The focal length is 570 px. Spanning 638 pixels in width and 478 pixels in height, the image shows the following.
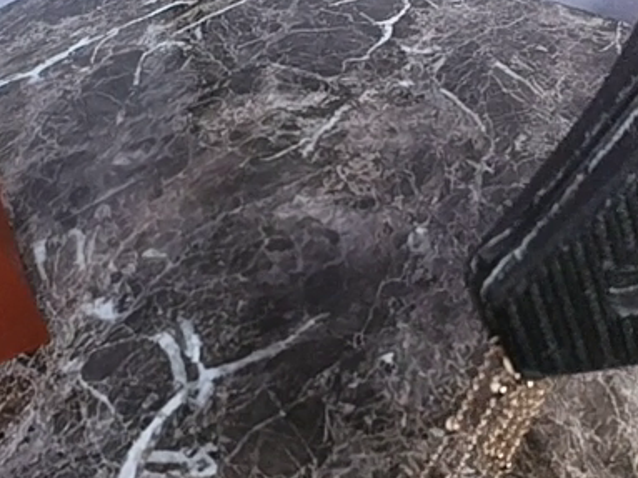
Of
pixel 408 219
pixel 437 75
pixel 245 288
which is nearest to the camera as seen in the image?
pixel 245 288

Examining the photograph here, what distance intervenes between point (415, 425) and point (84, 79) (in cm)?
26.9

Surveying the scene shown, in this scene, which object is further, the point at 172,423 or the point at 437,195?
the point at 437,195

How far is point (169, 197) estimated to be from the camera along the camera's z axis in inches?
9.24

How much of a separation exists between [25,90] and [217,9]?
0.15 m

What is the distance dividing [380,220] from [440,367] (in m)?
0.07

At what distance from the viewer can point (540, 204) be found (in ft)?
0.24

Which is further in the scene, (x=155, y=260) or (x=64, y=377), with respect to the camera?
(x=155, y=260)

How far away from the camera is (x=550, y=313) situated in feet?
0.22

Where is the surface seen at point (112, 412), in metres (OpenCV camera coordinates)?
(-0.063, 0.054, 0.164)

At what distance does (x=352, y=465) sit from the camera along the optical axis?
0.507 ft

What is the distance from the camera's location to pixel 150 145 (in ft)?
0.85

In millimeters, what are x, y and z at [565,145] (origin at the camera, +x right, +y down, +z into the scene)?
(35, -13, 75)

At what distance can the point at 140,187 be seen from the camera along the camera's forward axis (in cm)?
23.9

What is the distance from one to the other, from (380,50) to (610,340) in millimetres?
289

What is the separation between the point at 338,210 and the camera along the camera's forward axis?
0.751 ft

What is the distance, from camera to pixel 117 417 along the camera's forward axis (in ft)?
0.54

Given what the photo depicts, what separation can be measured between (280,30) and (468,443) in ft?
0.92

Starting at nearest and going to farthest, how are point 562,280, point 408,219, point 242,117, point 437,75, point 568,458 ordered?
point 562,280 → point 568,458 → point 408,219 → point 242,117 → point 437,75

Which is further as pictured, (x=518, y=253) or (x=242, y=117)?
(x=242, y=117)

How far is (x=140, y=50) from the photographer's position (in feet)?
1.09

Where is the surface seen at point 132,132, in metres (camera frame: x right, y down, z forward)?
(-0.092, -0.052, 0.268)

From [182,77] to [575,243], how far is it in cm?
28.2
